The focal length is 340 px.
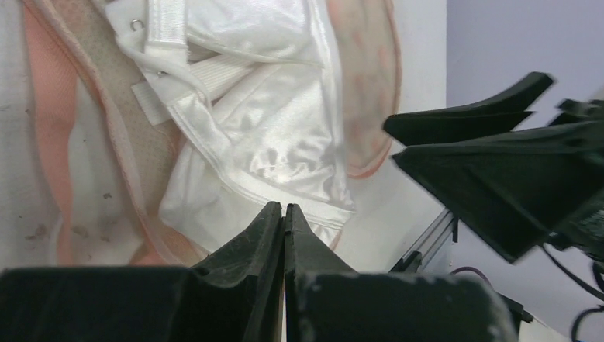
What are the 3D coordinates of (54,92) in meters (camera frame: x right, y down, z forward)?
(-0.110, -0.035, 0.146)

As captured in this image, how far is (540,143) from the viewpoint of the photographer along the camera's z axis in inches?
6.46

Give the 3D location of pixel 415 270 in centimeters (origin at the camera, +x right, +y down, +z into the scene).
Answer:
(17.4, 15.3, 51.8)

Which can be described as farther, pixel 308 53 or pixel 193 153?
pixel 308 53

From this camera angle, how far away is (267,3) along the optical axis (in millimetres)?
182

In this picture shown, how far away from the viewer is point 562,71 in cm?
53.2

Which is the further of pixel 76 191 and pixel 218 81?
pixel 218 81

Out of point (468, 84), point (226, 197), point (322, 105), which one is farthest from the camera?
point (468, 84)

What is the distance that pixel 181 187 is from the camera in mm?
171

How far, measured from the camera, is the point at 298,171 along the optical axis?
22.9cm

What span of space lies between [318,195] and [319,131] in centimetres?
4.7

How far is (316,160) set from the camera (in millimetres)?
240

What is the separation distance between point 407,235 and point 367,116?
219mm

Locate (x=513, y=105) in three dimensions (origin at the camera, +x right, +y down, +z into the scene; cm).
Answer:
(15.3, -4.7, 24.2)

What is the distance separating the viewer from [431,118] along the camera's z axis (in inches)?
9.84

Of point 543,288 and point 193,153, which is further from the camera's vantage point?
point 543,288

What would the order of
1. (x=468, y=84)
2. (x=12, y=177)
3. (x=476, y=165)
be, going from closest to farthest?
(x=12, y=177) → (x=476, y=165) → (x=468, y=84)

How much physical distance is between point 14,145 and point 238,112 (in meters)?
0.102

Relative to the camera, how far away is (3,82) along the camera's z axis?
0.132m

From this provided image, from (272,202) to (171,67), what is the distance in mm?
77

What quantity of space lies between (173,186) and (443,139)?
19.5 cm

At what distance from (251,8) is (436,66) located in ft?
1.402

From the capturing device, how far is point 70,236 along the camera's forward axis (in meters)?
0.156
